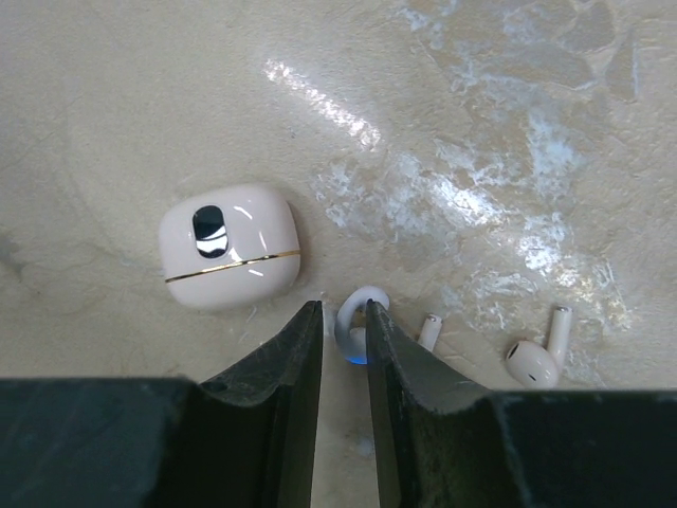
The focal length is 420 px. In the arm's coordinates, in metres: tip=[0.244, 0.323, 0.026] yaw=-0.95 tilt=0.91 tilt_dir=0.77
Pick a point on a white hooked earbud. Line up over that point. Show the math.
White hooked earbud: at (353, 319)
Where the gripper would land: (348, 307)
Gap right in the image ≈ 0.002 m
Gap up in the image ≈ -0.005 m
Image right, in the arm's axes = (cos(yaw), sin(yaw)) = (cos(-0.95), sin(-0.95)) = (0.582, -0.813)
Image up, in the arm's axes = (-sin(yaw), cos(yaw)) = (0.813, 0.582)
Move = gap right × image right + gap up × image up = 0.002 × (0.582, -0.813) + (-0.005) × (0.813, 0.582) = (-0.003, -0.005) m
Target = tip + move = (0.244, 0.323) + (-0.003, -0.005) = (0.241, 0.318) m
Distance to move = √((-0.003)² + (-0.005)²) = 0.006 m
Already lined up (within 0.02 m)? 0.006 < 0.02, so yes
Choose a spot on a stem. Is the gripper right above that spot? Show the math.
Stem: at (430, 331)
Where the gripper would land: (348, 307)
Gap right in the image ≈ 0.031 m
Gap up in the image ≈ -0.009 m
Image right, in the arm's axes = (cos(yaw), sin(yaw)) = (cos(-0.95), sin(-0.95)) = (0.582, -0.813)
Image up, in the arm's axes = (-sin(yaw), cos(yaw)) = (0.813, 0.582)
Move = gap right × image right + gap up × image up = 0.031 × (0.582, -0.813) + (-0.009) × (0.813, 0.582) = (0.011, -0.030) m
Target = tip + move = (0.244, 0.323) + (0.011, -0.030) = (0.255, 0.293) m
Distance to move = √(0.011² + (-0.030)²) = 0.032 m
Lined up (within 0.02 m)? 0.032 ≥ 0.02, so no
